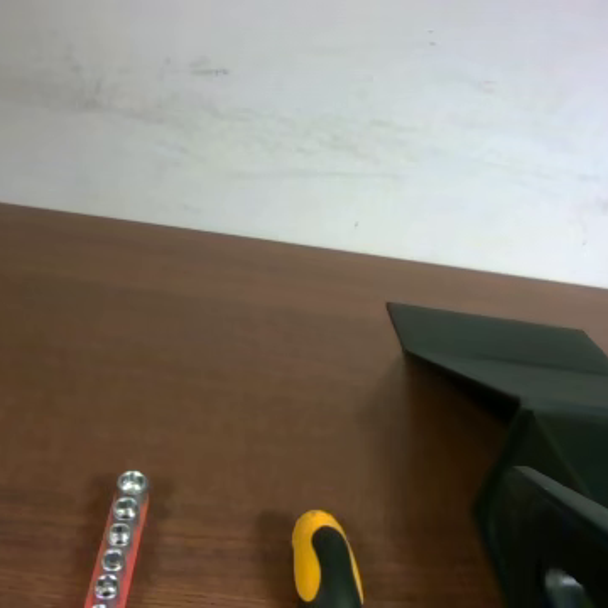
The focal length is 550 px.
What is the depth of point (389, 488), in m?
0.33
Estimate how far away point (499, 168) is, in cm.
59.1
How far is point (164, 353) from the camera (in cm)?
41.4
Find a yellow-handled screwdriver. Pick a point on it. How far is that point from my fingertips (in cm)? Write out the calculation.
Where the fingertips would meet: at (234, 499), depth ≈ 9.5 cm
Yellow-handled screwdriver: at (326, 566), depth ≈ 24.3 cm
Forward = object depth − fingertip depth = 24.3 − 9.5 = 14.8 cm
Right of the fingertips ≈ 3.9 cm
Down from the fingertips ≈ 8.2 cm
Distance = √(forward² + right² + down²) = √(14.8² + 3.9² + 8.2²) = 17.4 cm
